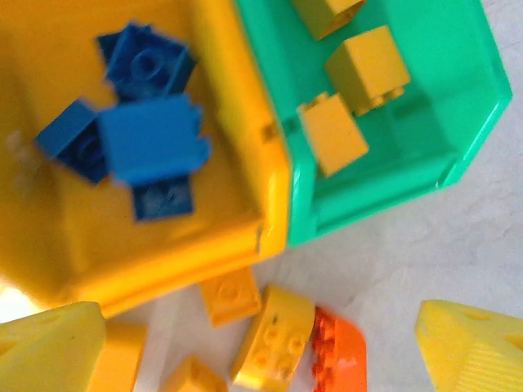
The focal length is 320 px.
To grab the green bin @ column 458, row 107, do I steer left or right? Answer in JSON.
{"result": "right"}
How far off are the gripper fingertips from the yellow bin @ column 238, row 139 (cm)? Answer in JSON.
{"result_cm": 9.0}
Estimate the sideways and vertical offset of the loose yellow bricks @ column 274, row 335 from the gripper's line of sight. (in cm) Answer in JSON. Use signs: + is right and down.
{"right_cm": 0.9, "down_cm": 8.1}
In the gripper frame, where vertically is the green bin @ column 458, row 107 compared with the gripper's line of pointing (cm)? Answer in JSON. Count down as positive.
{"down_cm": -4.0}
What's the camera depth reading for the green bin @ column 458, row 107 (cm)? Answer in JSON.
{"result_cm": 17.6}
